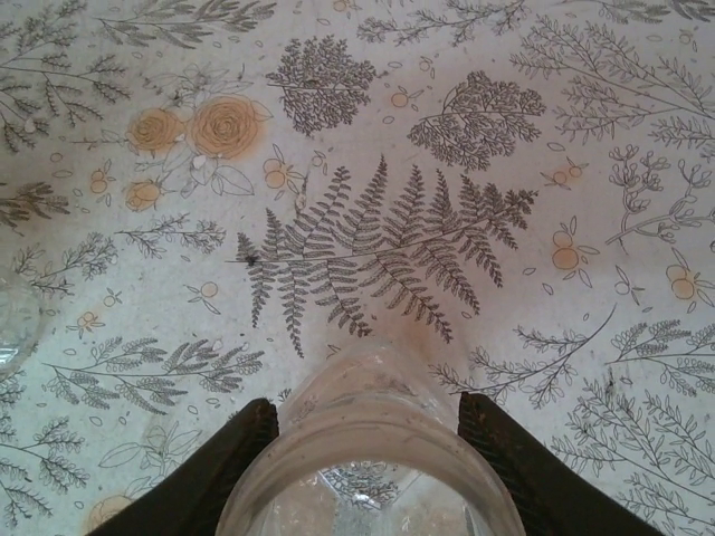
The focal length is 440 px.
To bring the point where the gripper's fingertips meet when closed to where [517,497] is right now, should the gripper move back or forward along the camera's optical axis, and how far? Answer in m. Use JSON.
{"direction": "back", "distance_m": 0.032}

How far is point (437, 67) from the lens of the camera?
0.799 feet

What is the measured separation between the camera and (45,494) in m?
0.201

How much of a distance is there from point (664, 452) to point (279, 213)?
0.214 meters

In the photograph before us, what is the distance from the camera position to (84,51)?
0.835 ft

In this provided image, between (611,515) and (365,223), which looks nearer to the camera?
(611,515)

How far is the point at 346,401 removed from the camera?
19.5 cm

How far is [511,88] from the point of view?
0.239 metres

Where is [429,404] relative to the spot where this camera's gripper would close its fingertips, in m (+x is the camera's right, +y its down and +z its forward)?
(0.031, 0.030, 0.107)

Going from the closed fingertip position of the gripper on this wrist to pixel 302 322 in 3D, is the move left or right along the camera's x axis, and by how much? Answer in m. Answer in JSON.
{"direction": "left", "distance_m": 0.030}

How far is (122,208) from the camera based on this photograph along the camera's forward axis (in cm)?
23.1

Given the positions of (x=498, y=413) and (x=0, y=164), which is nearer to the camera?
(x=498, y=413)

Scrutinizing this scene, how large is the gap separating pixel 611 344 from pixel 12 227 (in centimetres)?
31.4

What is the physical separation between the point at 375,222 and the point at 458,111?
3.09 inches

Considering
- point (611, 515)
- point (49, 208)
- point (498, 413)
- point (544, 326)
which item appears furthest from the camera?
point (49, 208)

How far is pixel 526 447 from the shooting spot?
6.7cm

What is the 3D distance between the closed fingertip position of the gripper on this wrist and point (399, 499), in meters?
0.122

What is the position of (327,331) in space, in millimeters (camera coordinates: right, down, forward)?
(-15, 29, 213)

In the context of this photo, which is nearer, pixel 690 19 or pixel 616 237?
pixel 616 237

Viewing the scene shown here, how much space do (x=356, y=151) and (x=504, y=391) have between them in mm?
143

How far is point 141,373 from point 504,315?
0.589 feet

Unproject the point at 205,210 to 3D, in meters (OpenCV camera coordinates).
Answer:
(-0.081, -0.033, 0.229)

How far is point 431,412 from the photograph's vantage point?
201 millimetres

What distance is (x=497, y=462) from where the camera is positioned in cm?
7.1

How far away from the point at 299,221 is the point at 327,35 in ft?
0.378

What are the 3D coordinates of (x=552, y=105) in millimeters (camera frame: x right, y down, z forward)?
(106, -91, 236)

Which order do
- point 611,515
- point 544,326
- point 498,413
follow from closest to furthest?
1. point 611,515
2. point 498,413
3. point 544,326
